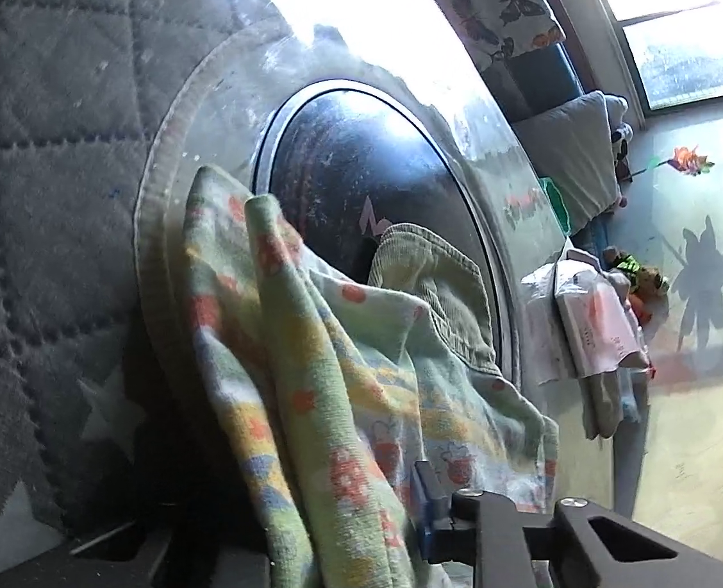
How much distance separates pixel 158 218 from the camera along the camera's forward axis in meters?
0.136

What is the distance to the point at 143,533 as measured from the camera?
0.076m

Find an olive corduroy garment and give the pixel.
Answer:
(429, 285)

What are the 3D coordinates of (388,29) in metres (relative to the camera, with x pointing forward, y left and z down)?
(0.316, -0.018, -0.197)

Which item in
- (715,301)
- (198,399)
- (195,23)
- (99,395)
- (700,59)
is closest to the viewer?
(99,395)

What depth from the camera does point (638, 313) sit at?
181.8cm

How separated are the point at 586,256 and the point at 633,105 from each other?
2.459 metres

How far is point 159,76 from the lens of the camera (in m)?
0.146

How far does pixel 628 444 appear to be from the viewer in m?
1.609

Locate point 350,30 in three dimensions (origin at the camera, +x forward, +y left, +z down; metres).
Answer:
(0.269, 0.008, -0.167)

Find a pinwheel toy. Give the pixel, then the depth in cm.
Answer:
[691,160], 187.5 cm

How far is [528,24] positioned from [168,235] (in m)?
1.780

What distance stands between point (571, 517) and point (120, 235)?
0.439ft

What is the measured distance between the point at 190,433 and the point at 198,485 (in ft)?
0.051

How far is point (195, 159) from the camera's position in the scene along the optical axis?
0.504ft

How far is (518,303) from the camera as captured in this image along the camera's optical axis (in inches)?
15.35

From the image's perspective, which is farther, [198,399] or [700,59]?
[700,59]

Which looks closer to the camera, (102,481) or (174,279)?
(102,481)

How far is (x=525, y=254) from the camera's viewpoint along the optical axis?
44.3 centimetres
